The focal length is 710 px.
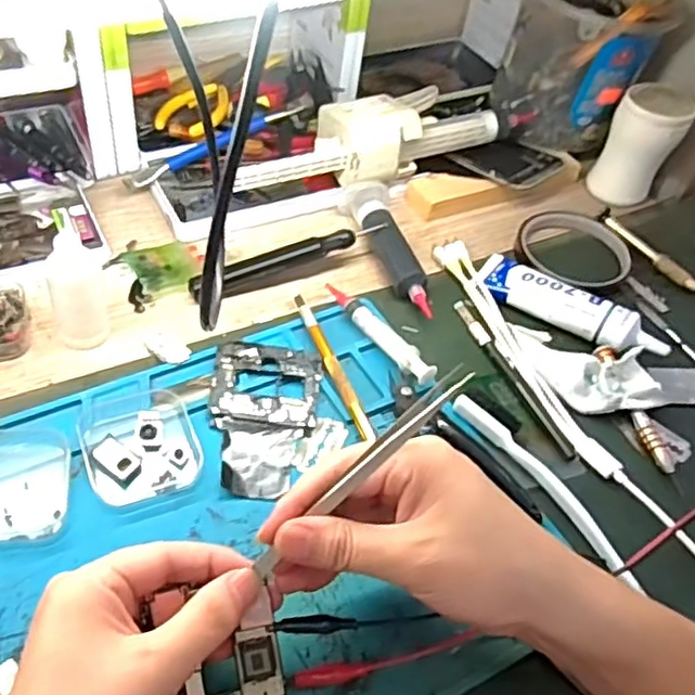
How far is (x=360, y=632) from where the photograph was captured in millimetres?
347

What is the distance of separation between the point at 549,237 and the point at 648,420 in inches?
7.38

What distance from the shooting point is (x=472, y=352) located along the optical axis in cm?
48.9

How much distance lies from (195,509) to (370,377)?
14.4 centimetres

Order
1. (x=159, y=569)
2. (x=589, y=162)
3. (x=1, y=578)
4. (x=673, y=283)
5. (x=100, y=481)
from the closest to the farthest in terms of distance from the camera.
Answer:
(x=159, y=569) → (x=1, y=578) → (x=100, y=481) → (x=673, y=283) → (x=589, y=162)

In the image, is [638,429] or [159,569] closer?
[159,569]

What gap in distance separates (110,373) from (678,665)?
335 mm

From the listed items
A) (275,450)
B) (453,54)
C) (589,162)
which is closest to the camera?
(275,450)

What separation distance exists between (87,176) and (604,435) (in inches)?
16.80

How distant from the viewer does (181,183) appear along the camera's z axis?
22.39 inches

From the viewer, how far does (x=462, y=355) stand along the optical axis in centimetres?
48.7

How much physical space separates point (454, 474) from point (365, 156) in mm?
312

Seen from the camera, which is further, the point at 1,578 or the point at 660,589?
the point at 660,589

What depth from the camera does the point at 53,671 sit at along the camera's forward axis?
9.47 inches

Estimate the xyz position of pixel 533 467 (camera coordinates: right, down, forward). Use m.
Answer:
(0.106, 0.071, 0.422)

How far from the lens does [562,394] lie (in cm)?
46.8

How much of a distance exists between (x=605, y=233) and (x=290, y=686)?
425 millimetres

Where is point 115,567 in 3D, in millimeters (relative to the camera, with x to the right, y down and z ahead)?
(-96, 91, 277)

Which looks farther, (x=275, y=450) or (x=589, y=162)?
(x=589, y=162)

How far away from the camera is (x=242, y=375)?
438mm

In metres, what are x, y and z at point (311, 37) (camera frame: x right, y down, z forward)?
(-0.035, -0.269, 0.635)

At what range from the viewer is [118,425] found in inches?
15.53

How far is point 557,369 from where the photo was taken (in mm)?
473
